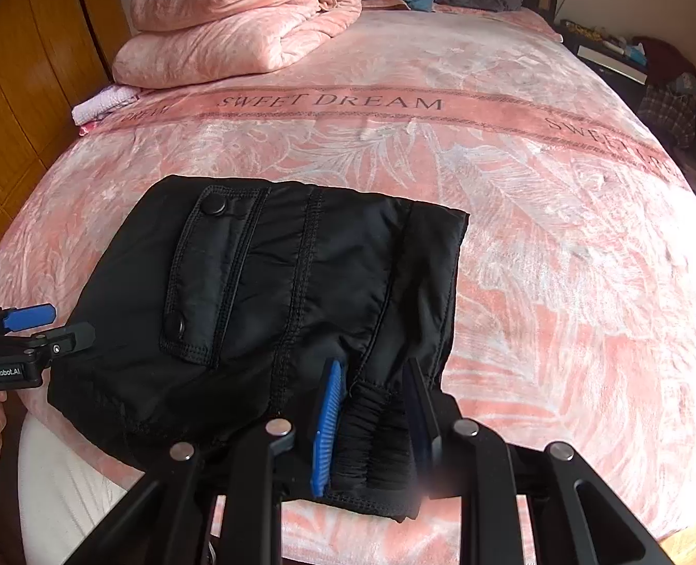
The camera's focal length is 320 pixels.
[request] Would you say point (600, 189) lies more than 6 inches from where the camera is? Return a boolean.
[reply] true
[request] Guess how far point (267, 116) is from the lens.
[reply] roughly 0.452 metres
